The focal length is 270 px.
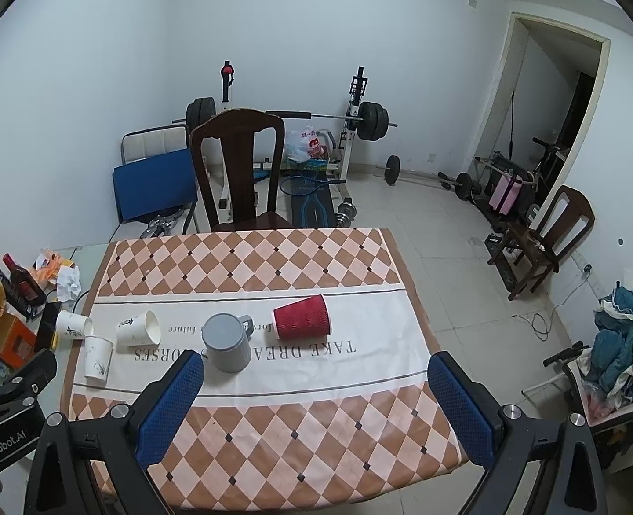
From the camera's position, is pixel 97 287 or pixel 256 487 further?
pixel 97 287

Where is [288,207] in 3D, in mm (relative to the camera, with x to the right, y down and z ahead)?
(-213, -378, 2019)

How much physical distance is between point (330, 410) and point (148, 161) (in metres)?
1.416

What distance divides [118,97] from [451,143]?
3080 millimetres

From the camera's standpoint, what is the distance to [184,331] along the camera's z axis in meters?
0.551

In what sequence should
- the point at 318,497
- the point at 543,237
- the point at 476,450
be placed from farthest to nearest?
the point at 543,237, the point at 318,497, the point at 476,450

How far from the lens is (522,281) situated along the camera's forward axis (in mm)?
1650

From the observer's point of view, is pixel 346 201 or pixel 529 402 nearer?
pixel 529 402

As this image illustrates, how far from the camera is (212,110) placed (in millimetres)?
1772

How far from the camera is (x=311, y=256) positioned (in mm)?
757

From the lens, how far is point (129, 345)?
477 millimetres

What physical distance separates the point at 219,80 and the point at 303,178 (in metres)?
1.160

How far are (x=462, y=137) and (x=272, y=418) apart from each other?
321.4 cm

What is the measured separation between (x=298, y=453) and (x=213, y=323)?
0.958 feet

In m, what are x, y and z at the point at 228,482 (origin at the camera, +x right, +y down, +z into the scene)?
(-0.160, 0.400, 0.343)

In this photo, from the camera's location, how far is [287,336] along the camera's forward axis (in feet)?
1.760

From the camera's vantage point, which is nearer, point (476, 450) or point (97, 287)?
point (476, 450)

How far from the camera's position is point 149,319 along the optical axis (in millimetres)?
510

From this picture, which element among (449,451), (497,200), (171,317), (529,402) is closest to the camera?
(449,451)

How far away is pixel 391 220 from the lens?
7.318ft

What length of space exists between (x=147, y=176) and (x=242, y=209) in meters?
0.580

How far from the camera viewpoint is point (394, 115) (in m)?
2.329

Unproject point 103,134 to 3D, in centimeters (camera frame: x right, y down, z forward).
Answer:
(-105.0, -63.7, 93.1)
